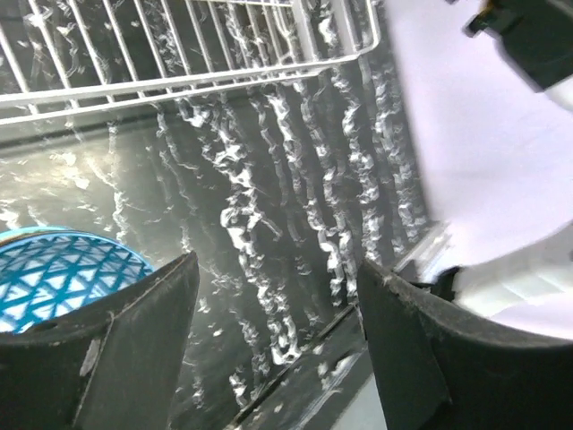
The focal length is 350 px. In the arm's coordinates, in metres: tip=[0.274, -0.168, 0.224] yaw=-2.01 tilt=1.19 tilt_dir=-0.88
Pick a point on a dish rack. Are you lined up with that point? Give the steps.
Dish rack: at (263, 40)
Where the gripper would land if lowered straight down: (99, 260)
Gap right in the picture ≈ 0.179 m
Gap up in the picture ≈ 0.282 m
Picture right, in the arm's axes = (cos(yaw), sin(yaw)) = (cos(-2.01), sin(-2.01)) = (-0.425, -0.905)
Picture up, in the arm's axes = (-sin(yaw), cos(yaw)) = (0.905, -0.425)
Move = gap right × picture right + gap up × picture up = 0.179 × (-0.425, -0.905) + 0.282 × (0.905, -0.425) = (0.179, -0.282) m
New position = tip + move = (0.274, -0.168) + (0.179, -0.282) = (0.453, -0.450) m
Distance to move = √(0.179² + (-0.282)²) = 0.334 m
Lined up (within 0.02 m)? 0.334 ≥ 0.02, so no
